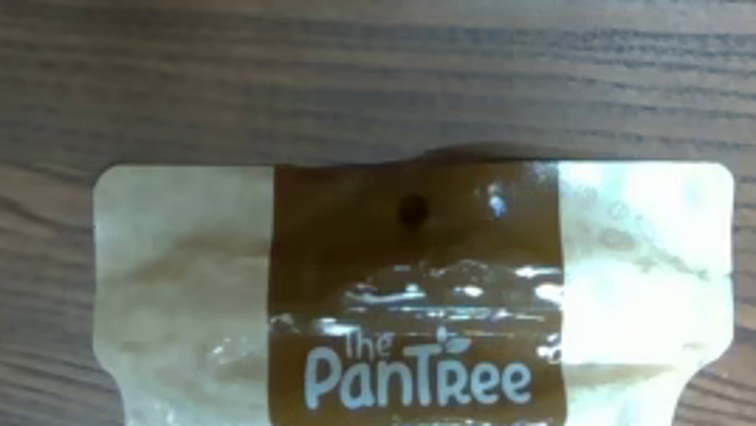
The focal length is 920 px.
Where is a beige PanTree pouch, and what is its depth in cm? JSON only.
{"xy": [407, 337], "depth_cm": 21.5}
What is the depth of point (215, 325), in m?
0.217
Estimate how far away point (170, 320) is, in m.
0.218
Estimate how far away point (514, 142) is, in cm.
22.4
